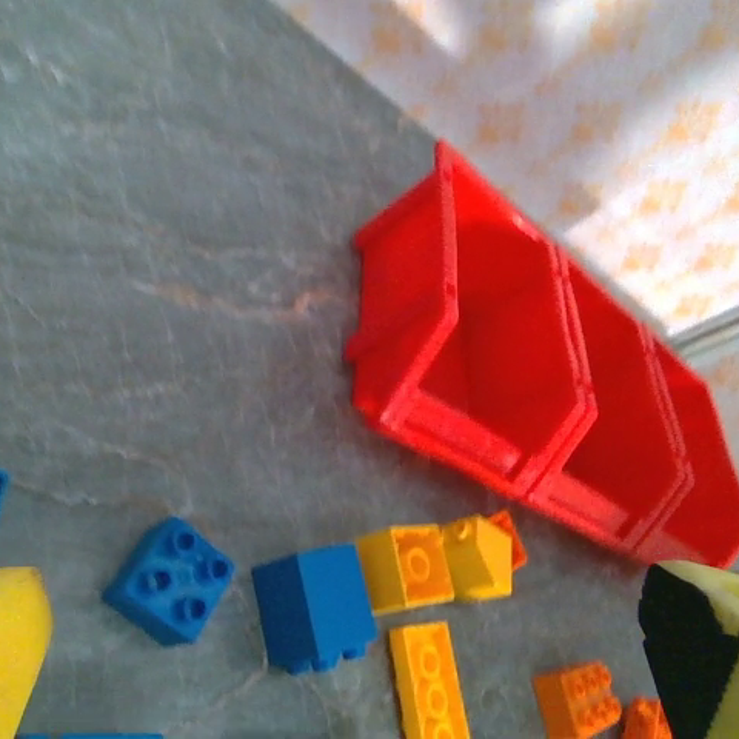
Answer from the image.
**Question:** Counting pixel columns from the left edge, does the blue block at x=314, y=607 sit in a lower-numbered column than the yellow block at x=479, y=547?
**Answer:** yes

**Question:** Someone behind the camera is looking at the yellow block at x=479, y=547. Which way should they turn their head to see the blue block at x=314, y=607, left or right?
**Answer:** left

